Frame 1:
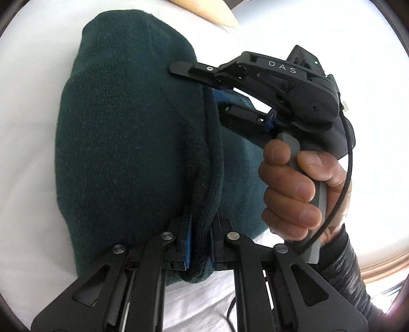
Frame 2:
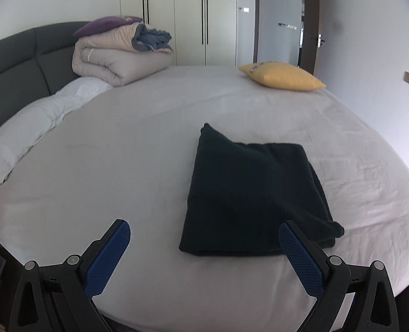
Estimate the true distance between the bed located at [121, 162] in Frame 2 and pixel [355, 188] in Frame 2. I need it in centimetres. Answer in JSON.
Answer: {"value_cm": 52.5}
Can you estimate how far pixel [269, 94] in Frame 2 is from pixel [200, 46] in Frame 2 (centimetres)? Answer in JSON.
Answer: {"value_cm": 189.2}
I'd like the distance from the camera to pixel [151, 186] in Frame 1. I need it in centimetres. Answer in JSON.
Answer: {"value_cm": 10.0}
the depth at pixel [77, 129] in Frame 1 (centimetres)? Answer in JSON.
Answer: {"value_cm": 7.5}
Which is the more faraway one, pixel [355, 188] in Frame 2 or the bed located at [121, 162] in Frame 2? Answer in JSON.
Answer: {"value": "bed located at [121, 162] in Frame 2"}
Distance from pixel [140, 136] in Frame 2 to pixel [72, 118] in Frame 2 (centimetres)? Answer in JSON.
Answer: {"value_cm": 49.0}
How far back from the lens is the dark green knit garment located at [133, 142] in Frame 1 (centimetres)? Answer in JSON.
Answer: {"value_cm": 9.4}
